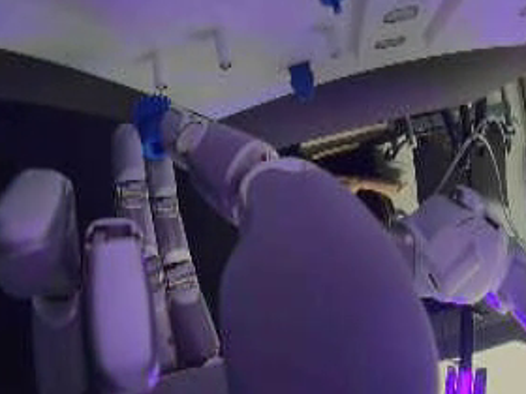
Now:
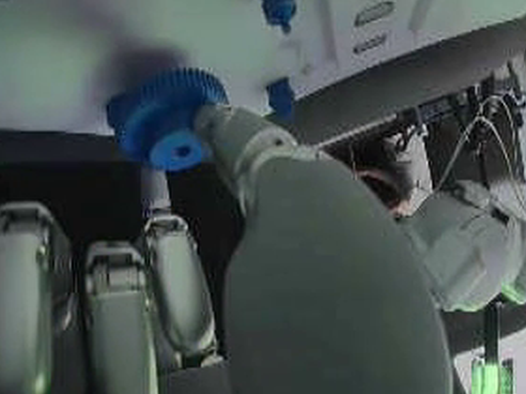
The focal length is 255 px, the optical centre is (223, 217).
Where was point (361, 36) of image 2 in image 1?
[385, 34]
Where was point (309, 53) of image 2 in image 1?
[338, 40]
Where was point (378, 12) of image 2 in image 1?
[404, 14]
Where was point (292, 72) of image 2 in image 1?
[317, 56]
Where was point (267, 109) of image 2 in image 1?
[287, 89]
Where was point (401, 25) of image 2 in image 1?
[418, 31]
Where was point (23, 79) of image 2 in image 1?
[70, 4]
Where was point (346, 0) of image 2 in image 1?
out of view
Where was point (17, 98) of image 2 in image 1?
[57, 25]
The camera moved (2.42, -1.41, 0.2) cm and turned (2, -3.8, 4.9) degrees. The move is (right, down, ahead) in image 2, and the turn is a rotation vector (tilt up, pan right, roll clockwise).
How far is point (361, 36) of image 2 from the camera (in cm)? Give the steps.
Match in image 1: (385, 34)
Lens distortion: too large to triangulate
Depth ≈ 13.3 cm
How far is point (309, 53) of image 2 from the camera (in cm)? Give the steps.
Match in image 1: (338, 40)
Lens distortion: too large to triangulate
Depth ≈ 15.6 cm
